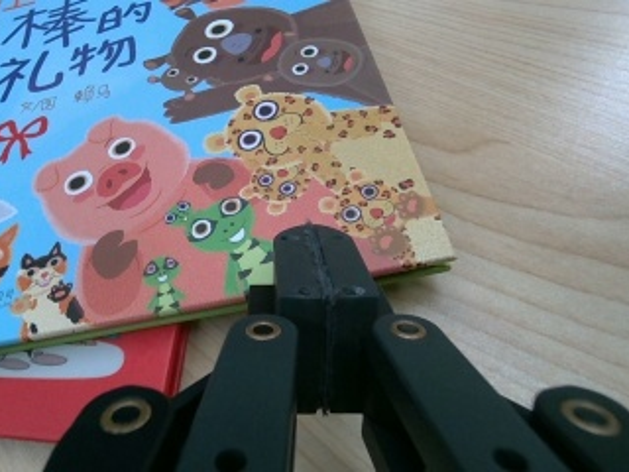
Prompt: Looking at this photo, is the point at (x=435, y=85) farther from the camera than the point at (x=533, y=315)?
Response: Yes.

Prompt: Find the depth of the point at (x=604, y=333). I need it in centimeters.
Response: The camera is 11.9 centimetres from the point at (x=604, y=333).

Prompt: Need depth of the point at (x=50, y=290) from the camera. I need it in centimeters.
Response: It's roughly 12.0 centimetres from the lens.

